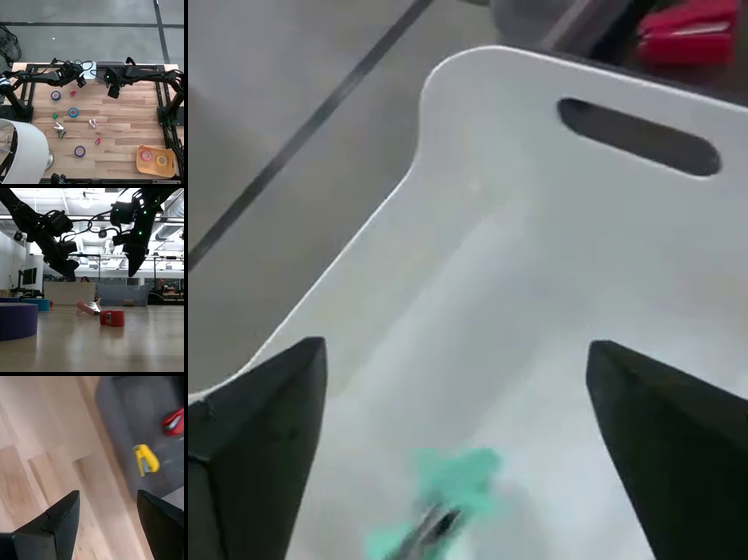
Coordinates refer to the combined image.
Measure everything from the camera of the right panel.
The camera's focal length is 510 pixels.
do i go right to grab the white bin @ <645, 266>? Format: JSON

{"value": true}

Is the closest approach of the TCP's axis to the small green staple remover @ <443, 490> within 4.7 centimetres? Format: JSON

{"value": false}

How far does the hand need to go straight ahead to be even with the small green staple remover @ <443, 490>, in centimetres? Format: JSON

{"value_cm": 5.3}

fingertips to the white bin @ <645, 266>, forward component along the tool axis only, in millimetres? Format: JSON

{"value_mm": 85}

